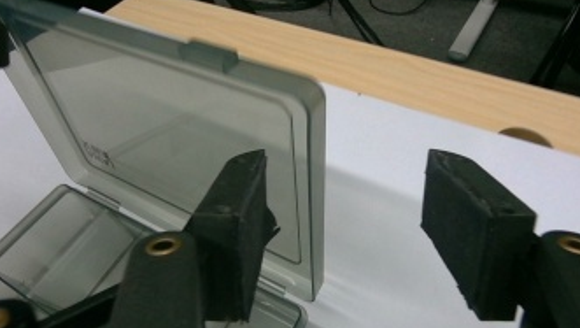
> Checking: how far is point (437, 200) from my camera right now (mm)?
89 millimeters
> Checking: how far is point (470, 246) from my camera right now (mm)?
74 millimeters
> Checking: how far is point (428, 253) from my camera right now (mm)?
250 millimeters
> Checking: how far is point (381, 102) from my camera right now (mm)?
338 millimeters
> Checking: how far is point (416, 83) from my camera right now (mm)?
378 millimeters
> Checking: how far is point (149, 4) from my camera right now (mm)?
536 millimeters
